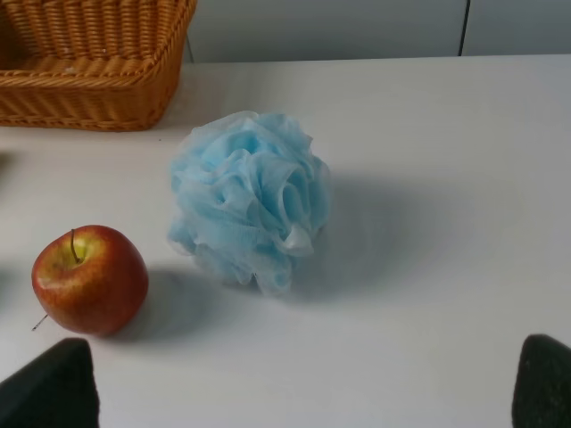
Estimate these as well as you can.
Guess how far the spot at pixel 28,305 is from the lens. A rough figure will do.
46 cm

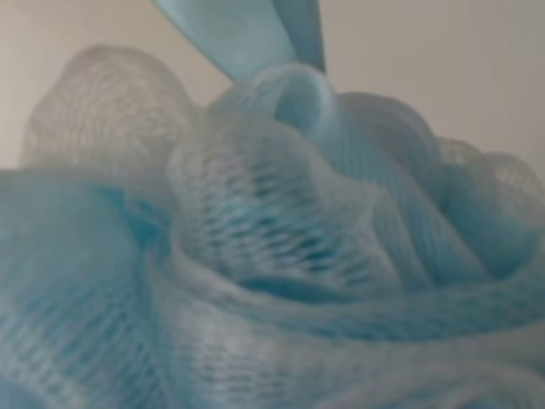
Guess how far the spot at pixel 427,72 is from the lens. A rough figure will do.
25 cm

